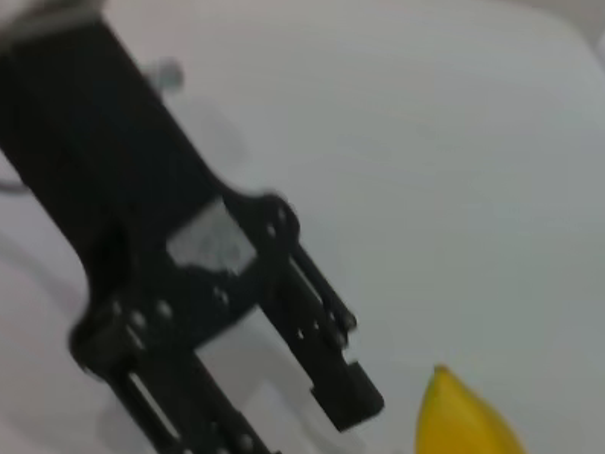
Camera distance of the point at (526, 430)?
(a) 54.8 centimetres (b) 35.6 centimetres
b
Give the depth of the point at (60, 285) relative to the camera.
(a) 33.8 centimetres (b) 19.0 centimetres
a
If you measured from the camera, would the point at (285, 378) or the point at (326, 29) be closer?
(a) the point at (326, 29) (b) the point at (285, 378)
b
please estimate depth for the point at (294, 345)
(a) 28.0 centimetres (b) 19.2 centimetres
a
